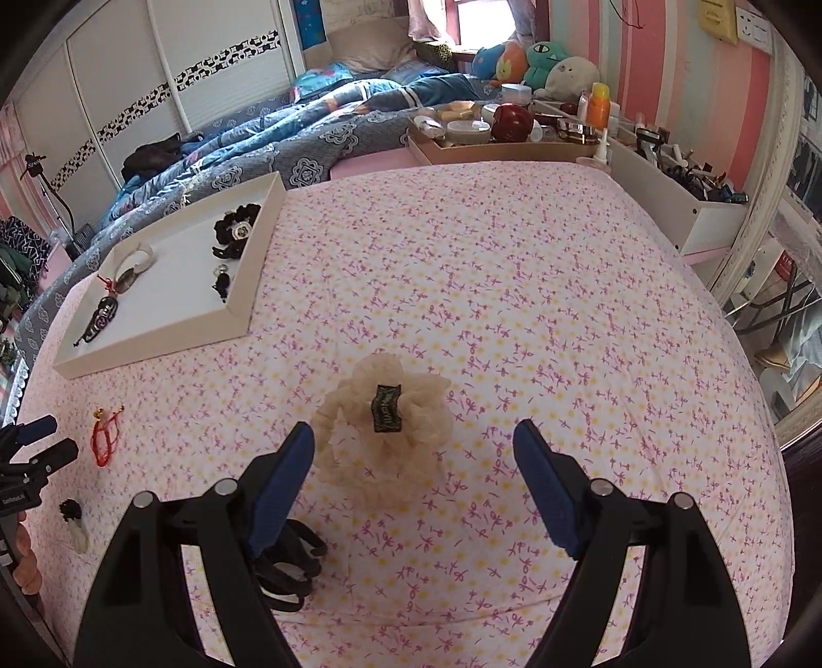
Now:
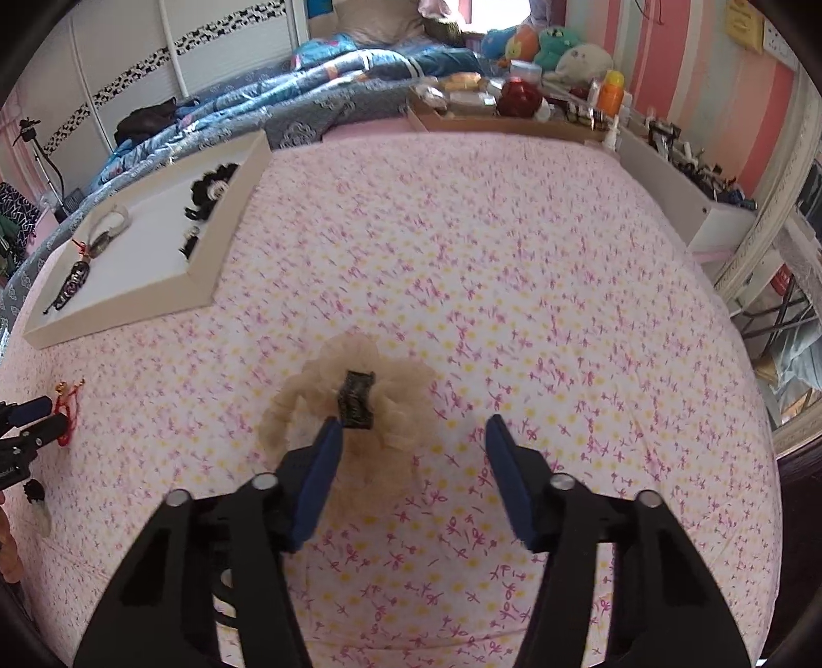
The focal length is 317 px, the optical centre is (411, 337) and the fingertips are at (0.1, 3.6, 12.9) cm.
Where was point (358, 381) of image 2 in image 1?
[387, 393]
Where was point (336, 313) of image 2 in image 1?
[363, 338]
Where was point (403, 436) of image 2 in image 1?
[427, 435]
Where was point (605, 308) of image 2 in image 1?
[597, 317]
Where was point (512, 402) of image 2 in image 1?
[518, 403]
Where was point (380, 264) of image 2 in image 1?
[397, 294]
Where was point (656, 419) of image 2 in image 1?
[649, 410]
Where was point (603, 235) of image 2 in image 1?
[595, 250]
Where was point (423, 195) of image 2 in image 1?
[430, 227]
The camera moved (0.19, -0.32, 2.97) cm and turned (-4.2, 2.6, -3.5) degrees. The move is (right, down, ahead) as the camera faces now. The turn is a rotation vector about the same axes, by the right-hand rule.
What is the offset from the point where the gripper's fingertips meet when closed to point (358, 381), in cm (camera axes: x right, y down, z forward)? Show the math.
In image 1: (387, 393)
Lens distortion: small
Corrected for the turn = (387, 393) rotated by (4.2, -2.6, 3.5) degrees = (370, 368)
Disparity in y = 368 − 381 = -13 px
Pixels from centre = 368 − 337 = 31 px
Depth = (focal length × move down − pixels from centre × move ahead) / disparity = (317 × (-0.32) − 31 × 2.97) / (-13) = (-101.44 − 92.07) / (-13) = -193.51 / (-13) = 14.9 cm
Right of the camera = (x − centre x) × depth / focal length = (358 − 411) × 14.9 / 317 = -2.5 cm
Down from the camera = (y − centre y) × depth / focal length = (381 − 337) × 14.9 / 317 = 2.1 cm
Offset = (right, down, depth) − fingertips = (-2.5, 2.1, 14.9) − (0.1, 3.6, 12.9) = (-2.6, -1.5, 2.0) cm
Between the fingers? no
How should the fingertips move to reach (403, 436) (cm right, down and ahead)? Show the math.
In image 1: (427, 435)
Lens distortion: small
Corrected for the turn = (427, 435) rotated by (4.2, -2.6, 3.5) degrees = (407, 410)
Disparity in y = 410 − 436 = -26 px
Pixels from centre = 410 − 337 = 73 px
Depth = (focal length × move down − pixels from centre × move ahead) / disparity = (317 × (-0.32) − 73 × 2.97) / (-26) = (-101.44 − 216.81) / (-26) = -318.25 / (-26) = 12.2 cm
Right of the camera = (x − centre x) × depth / focal length = (403 − 411) × 12.2 / 317 = -0.3 cm
Down from the camera = (y − centre y) × depth / focal length = (436 − 337) × 12.2 / 317 = 3.8 cm
Offset = (right, down, depth) − fingertips = (-0.3, 3.8, 12.2) − (0.1, 3.6, 12.9) = (-0.4, 0.2, -0.7) cm
Between the fingers? yes
